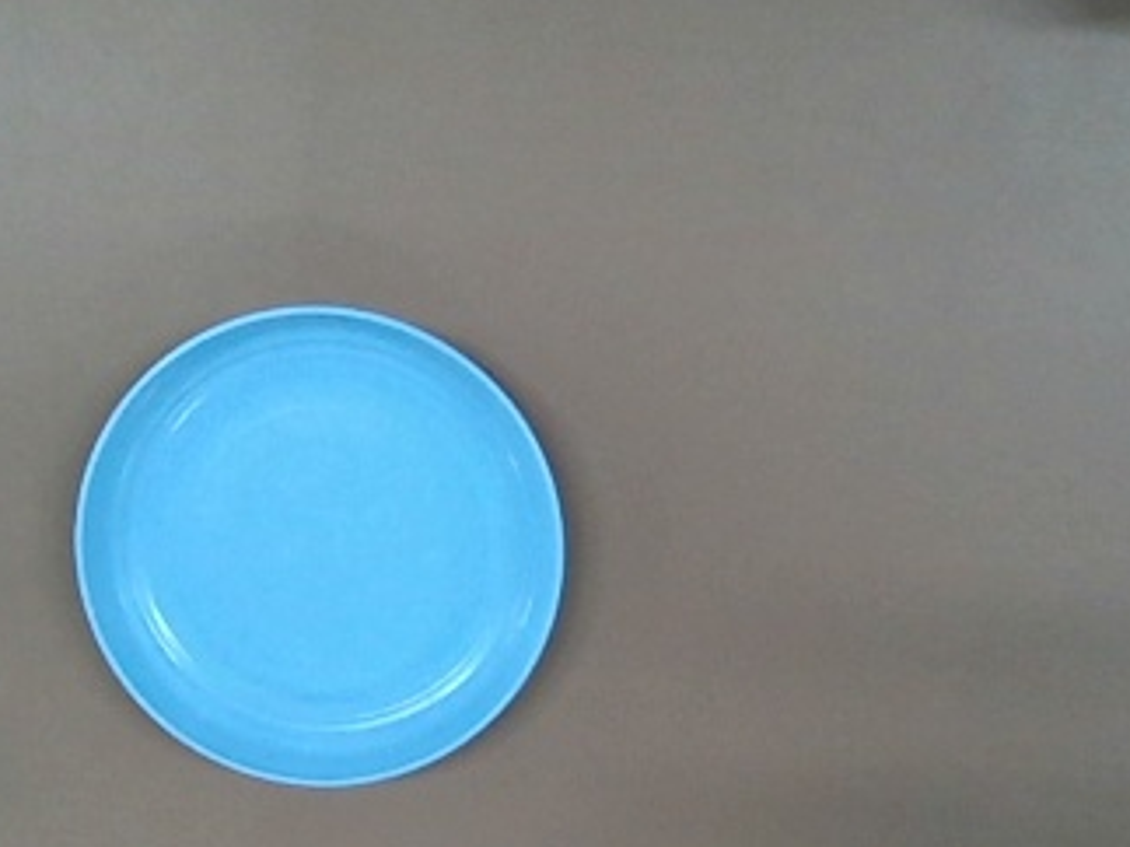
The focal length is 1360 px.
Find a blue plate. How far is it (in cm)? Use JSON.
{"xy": [320, 547], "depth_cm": 56.6}
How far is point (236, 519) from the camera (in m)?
0.564
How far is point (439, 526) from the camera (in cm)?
56.3
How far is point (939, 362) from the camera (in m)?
0.548
